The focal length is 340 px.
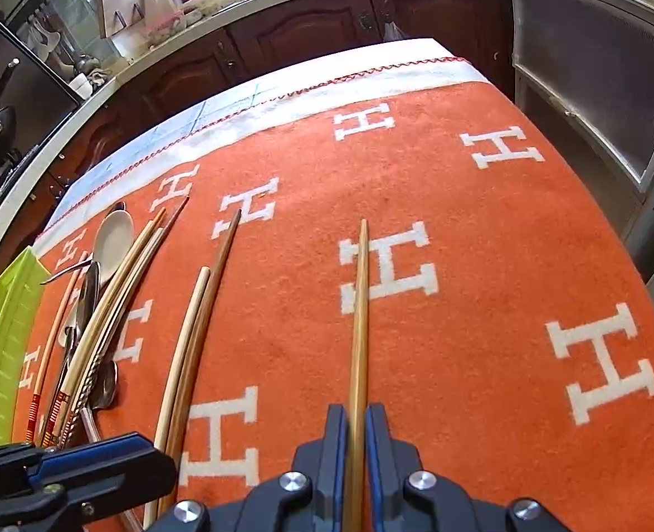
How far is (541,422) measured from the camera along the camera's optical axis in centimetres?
9.8

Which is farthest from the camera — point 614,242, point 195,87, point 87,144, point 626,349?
point 195,87

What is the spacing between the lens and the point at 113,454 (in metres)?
0.10

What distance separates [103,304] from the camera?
209mm

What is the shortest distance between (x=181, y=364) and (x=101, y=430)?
7.6 centimetres

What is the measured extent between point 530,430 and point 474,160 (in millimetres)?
158

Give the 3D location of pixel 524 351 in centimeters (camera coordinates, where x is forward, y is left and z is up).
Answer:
(11.7, -7.9, -3.2)

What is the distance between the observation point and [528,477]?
87mm

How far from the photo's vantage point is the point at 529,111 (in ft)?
2.53

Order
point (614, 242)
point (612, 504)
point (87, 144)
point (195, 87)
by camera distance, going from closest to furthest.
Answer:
1. point (612, 504)
2. point (614, 242)
3. point (87, 144)
4. point (195, 87)

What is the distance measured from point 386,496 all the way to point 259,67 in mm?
975

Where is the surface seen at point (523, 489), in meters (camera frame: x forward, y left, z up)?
(0.085, -0.069, -0.076)

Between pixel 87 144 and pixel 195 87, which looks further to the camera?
pixel 195 87

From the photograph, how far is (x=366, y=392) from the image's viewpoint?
4.93 inches

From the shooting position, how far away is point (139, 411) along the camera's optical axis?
0.514ft

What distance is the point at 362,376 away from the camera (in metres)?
0.13

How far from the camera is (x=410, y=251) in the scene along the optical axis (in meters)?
0.16

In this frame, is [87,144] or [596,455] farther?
[87,144]

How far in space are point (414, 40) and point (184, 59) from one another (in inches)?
26.51

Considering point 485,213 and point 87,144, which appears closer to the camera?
point 485,213

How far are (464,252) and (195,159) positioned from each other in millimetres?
268

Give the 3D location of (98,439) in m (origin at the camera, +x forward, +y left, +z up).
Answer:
(0.146, 0.136, -0.091)

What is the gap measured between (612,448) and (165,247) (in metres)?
0.29
